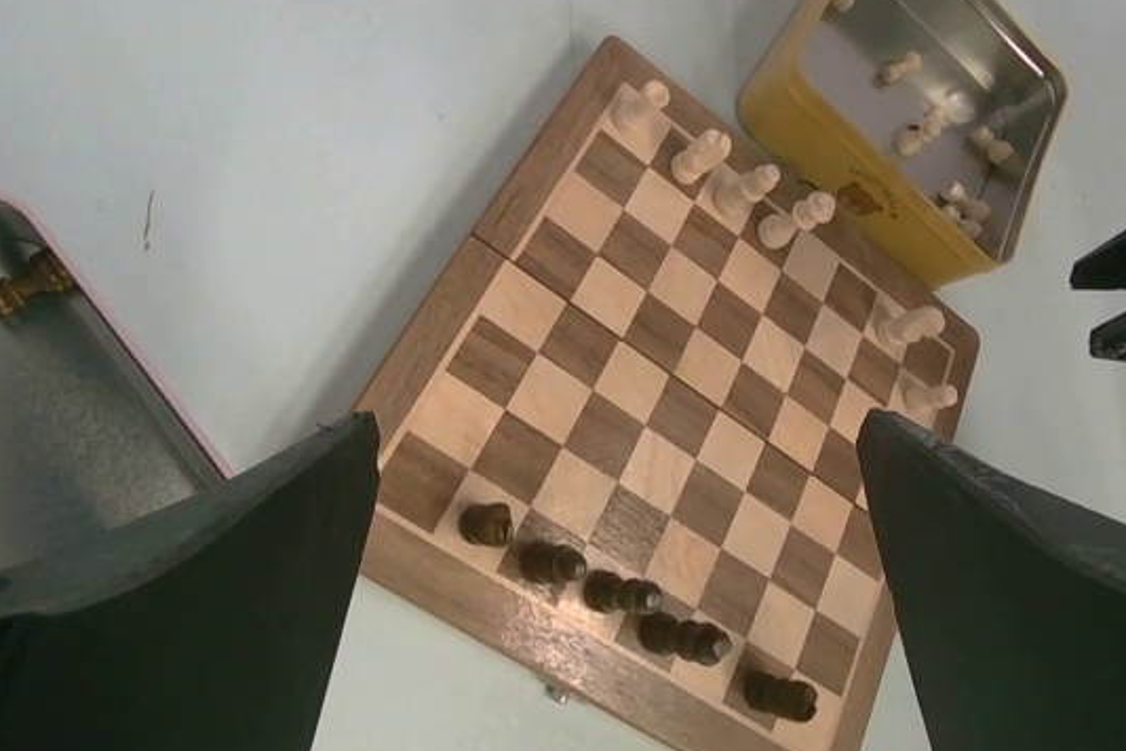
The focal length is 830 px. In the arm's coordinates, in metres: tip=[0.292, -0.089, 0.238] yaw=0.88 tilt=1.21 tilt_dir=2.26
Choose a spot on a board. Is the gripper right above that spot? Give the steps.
Board: pixel (616, 370)
Where the gripper would land: (382, 495)
Gap right in the picture ≈ 0.097 m
Gap up in the picture ≈ 0.057 m
Picture right, in the arm's axes = (cos(yaw), sin(yaw)) = (cos(0.88), sin(0.88)) = (0.637, 0.771)
Picture up, in the arm's axes = (-sin(yaw), cos(yaw)) = (-0.771, 0.637)
Move = gap right × picture right + gap up × picture up = 0.097 × (0.637, 0.771) + 0.057 × (-0.771, 0.637) = (0.018, 0.111) m
New position = tip + move = (0.292, -0.089) + (0.018, 0.111) = (0.310, 0.022) m
Length of the move = √(0.018² + 0.111²) = 0.112 m
Lined up (within 0.02 m)? 0.112 ≥ 0.02, so no
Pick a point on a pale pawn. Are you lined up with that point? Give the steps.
Pale pawn: pixel (739, 193)
Where the gripper would land: (382, 495)
Gap right in the picture ≈ 0.159 m
Gap up in the picture ≈ 0.151 m
Picture right, in the arm's axes = (cos(yaw), sin(yaw)) = (cos(0.88), sin(0.88)) = (0.637, 0.771)
Picture up, in the arm's axes = (-sin(yaw), cos(yaw)) = (-0.771, 0.637)
Move = gap right × picture right + gap up × picture up = 0.159 × (0.637, 0.771) + 0.151 × (-0.771, 0.637) = (-0.015, 0.219) m
New position = tip + move = (0.292, -0.089) + (-0.015, 0.219) = (0.277, 0.130) m
Length of the move = √((-0.015)² + 0.219²) = 0.220 m
Lined up (within 0.02 m)? 0.220 ≥ 0.02, so no
